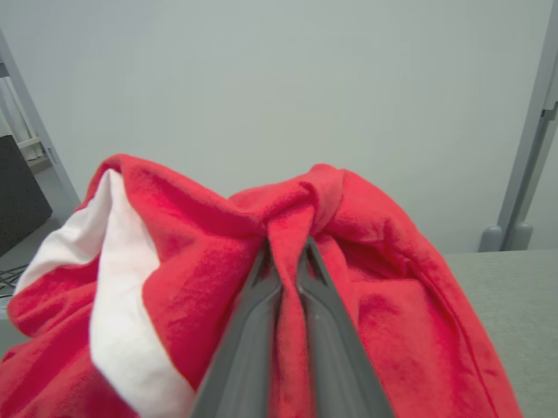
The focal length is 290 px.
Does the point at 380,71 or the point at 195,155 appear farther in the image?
the point at 195,155

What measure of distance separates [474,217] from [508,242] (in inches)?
4.57

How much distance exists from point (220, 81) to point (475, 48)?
457mm

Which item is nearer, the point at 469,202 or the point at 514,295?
the point at 514,295

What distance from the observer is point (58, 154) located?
2.113 ft

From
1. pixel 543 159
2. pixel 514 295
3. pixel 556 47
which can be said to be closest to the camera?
pixel 514 295

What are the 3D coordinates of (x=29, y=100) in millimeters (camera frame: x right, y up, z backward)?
(-510, 222, -595)

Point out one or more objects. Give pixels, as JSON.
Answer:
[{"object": "garment", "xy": [389, 278]}, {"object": "white panel", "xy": [116, 278]}]

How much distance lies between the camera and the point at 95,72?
1.828 ft

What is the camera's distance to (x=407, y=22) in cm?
46.8

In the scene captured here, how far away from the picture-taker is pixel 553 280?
284mm

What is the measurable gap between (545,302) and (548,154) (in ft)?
1.466

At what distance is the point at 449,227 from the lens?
624 mm

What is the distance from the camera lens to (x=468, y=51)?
0.474 metres

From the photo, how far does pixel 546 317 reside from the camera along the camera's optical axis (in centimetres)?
24.0

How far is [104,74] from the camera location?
557 mm

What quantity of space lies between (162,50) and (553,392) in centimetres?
68.7

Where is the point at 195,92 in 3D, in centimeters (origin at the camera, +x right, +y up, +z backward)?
(-15.9, 22.2, -55.7)
